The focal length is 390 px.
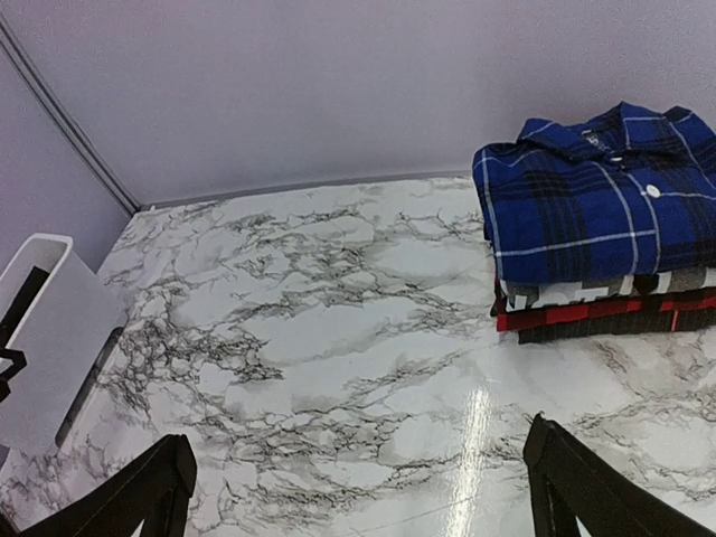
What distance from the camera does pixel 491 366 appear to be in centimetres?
34.8

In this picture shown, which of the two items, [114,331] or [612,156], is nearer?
[612,156]

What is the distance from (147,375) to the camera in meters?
0.482

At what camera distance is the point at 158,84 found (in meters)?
0.548

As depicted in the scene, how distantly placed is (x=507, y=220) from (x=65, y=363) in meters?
0.597

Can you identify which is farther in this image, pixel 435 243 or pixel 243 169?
pixel 243 169

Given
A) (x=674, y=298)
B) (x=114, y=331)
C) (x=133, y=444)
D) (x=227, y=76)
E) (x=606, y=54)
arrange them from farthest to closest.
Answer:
(x=114, y=331)
(x=227, y=76)
(x=133, y=444)
(x=606, y=54)
(x=674, y=298)

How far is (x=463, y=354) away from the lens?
366 mm

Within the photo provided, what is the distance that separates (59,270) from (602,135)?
682 millimetres

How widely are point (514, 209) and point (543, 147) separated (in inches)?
4.28

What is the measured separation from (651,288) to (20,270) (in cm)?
92.7

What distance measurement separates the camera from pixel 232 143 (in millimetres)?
622

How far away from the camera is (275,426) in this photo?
0.379 meters

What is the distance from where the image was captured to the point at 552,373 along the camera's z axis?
32.1cm

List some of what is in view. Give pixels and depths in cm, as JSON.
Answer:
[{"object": "blue shirt", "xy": [593, 213], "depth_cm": 24.1}, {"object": "black-and-white shirt", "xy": [559, 293], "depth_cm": 28.2}, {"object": "red-and-black shirt", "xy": [553, 314], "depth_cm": 30.7}]

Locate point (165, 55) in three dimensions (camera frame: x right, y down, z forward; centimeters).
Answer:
(-29.0, -33.2, 49.9)

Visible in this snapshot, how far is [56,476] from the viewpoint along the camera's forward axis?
0.410 m

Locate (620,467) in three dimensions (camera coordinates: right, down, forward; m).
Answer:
(0.233, 0.173, 0.242)
